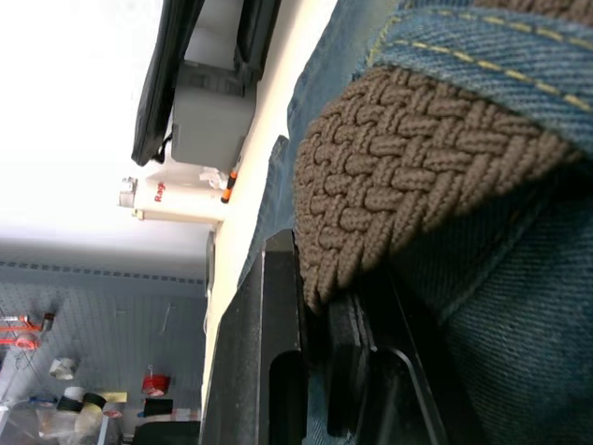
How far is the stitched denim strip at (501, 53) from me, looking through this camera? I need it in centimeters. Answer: 5.6 cm
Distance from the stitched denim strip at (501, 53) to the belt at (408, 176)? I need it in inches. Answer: 0.9 in
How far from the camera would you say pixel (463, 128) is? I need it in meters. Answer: 0.058 m
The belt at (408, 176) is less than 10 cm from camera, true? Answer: yes
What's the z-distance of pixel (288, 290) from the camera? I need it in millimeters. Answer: 63 mm
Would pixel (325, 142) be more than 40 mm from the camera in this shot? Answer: yes
